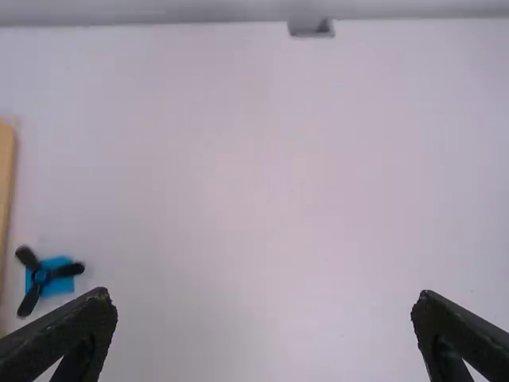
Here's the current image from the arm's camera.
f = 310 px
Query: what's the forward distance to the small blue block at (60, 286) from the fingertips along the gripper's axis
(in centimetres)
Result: ~13.5 cm.
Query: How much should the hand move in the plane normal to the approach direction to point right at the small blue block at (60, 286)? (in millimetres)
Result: Left 175 mm, then down 117 mm.
